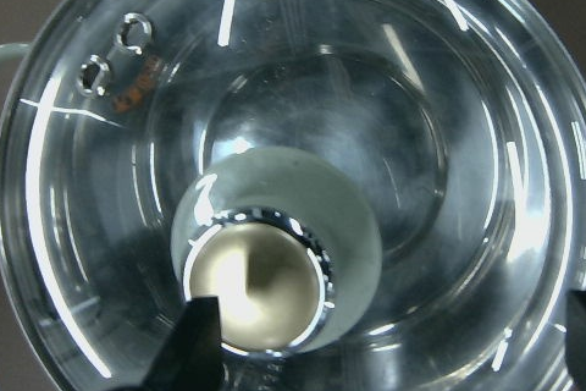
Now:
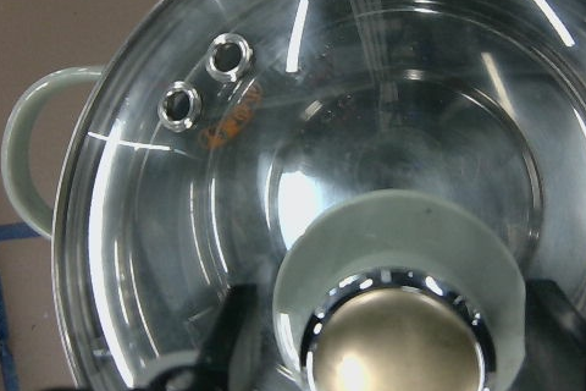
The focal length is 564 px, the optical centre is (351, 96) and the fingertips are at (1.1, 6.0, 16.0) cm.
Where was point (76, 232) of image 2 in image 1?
[14, 187]
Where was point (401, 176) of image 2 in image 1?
[319, 139]
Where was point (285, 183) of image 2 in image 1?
[218, 144]
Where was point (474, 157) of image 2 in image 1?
[384, 123]
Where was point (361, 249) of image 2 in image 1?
[240, 191]
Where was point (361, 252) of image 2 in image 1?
[240, 193]
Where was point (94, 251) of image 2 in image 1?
[32, 202]
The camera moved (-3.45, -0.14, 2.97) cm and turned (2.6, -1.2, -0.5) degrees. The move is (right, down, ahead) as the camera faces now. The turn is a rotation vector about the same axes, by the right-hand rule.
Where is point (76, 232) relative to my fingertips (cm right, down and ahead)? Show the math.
In image 1: (14, 187)
Lens distortion: small
Corrected for the turn = (14, 187) rotated by (-2.6, 1.2, 0.5) degrees = (26, 209)
Parallax in x = 26 - 76 = -50 px
Pixels from centre = 26 - 351 = -325 px
Depth = (focal length * move right - pixels from centre * move ahead) / parallax = (564 * (-3.45) - (-325) * 2.97) / (-50) = (-1945.8 - (-965.25)) / (-50) = -980.55 / (-50) = 19.6 cm
Right of the camera = (x - centre x) * depth / focal length = (76 - 351) * 19.6 / 564 = -9.6 cm
Down from the camera = (y - centre y) * depth / focal length = (232 - 96) * 19.6 / 564 = 4.7 cm
Offset = (right, down, depth) - fingertips = (-9.6, 4.7, 19.6) - (1.1, 6.0, 16.0) = (-10.7, -1.3, 3.6) cm
Between the fingers? no
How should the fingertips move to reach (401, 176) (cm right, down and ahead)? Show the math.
In image 1: (319, 139)
Lens distortion: small
Corrected for the turn = (319, 139) rotated by (-2.6, 1.2, 0.5) degrees = (330, 165)
Parallax in x = 330 - 401 = -71 px
Pixels from centre = 330 - 351 = -21 px
Depth = (focal length * move right - pixels from centre * move ahead) / parallax = (564 * (-3.45) - (-21) * 2.97) / (-71) = (-1945.8 - (-62.37)) / (-71) = -1883.43 / (-71) = 26.5 cm
Right of the camera = (x - centre x) * depth / focal length = (401 - 351) * 26.5 / 564 = 2.3 cm
Down from the camera = (y - centre y) * depth / focal length = (176 - 96) * 26.5 / 564 = 3.8 cm
Offset = (right, down, depth) - fingertips = (2.3, 3.8, 26.5) - (1.1, 6.0, 16.0) = (1.2, -2.2, 10.5) cm
Between the fingers? no
